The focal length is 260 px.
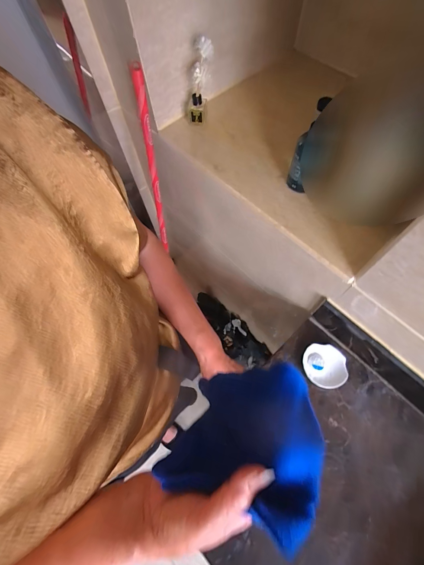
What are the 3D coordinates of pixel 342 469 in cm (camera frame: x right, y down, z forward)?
(24.7, 35.4, 49.8)

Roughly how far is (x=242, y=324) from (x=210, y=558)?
0.742 m

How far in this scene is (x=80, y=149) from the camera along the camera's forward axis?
0.214 m

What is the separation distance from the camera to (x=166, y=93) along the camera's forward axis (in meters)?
0.569

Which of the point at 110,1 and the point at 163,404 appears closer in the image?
the point at 163,404

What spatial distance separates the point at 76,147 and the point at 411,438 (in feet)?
2.311

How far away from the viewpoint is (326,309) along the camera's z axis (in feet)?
1.822

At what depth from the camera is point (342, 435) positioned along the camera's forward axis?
52.3 centimetres

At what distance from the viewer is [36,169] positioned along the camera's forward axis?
18.8cm

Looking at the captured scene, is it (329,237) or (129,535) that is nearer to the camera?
(129,535)

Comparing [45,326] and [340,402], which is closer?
[45,326]

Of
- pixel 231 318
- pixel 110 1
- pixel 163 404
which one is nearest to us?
pixel 163 404

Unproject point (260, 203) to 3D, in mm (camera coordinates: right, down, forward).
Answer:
(97, -157, 524)

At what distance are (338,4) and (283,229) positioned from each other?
21.22 inches

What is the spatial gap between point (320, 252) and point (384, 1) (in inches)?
21.25

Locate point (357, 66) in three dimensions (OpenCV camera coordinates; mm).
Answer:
(440, -653, 793)

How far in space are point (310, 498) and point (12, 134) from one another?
33.8 centimetres

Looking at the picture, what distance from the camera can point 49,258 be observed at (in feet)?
0.594

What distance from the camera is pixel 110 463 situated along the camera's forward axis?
0.247 meters

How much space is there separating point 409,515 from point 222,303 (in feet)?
2.825

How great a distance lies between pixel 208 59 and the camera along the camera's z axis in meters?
0.540

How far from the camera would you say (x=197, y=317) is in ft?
1.381

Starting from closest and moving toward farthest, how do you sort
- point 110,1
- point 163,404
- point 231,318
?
point 163,404 < point 110,1 < point 231,318
